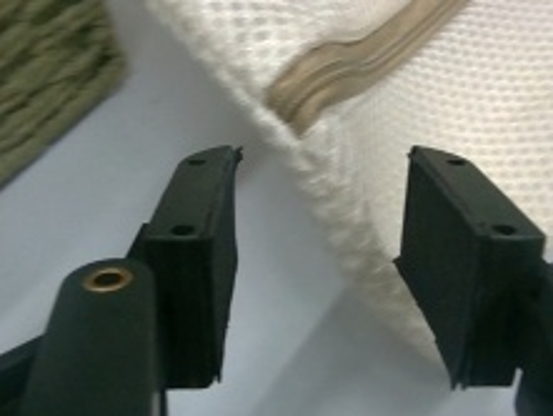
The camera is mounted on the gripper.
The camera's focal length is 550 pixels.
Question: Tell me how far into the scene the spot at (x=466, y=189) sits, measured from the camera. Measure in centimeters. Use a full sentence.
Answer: The spot at (x=466, y=189) sits 9.4 cm from the camera.

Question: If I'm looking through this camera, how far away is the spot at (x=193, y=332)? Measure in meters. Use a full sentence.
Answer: From where the picture was taken, the spot at (x=193, y=332) is about 0.083 m away.

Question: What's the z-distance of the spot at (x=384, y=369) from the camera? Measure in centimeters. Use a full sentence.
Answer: Measured from the camera, the spot at (x=384, y=369) is 13.2 cm away.

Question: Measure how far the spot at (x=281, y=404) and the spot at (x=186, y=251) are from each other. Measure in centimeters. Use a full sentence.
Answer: In the real scene, the spot at (x=281, y=404) and the spot at (x=186, y=251) are separated by 6.5 cm, point to point.

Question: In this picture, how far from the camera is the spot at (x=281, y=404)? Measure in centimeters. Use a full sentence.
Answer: Looking through the camera, the spot at (x=281, y=404) is about 12.8 cm away.

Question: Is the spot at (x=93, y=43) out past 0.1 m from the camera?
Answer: yes

